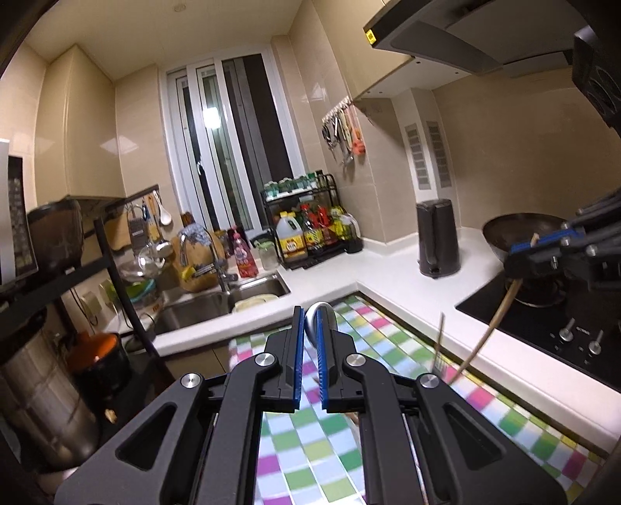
Query: Where along the depth axis is the point at x=132, y=381, counting from the camera? Answer in cm.
Result: It's 50.5 centimetres away.
Query: Please tell me the depth of the point at x=294, y=170 as seen from the camera. Answer in cm.
Result: 140.0 centimetres or so.
Query: distance from camera to the point at x=282, y=60? Answer in cm.
Result: The camera is 117.1 centimetres from the point at x=282, y=60.
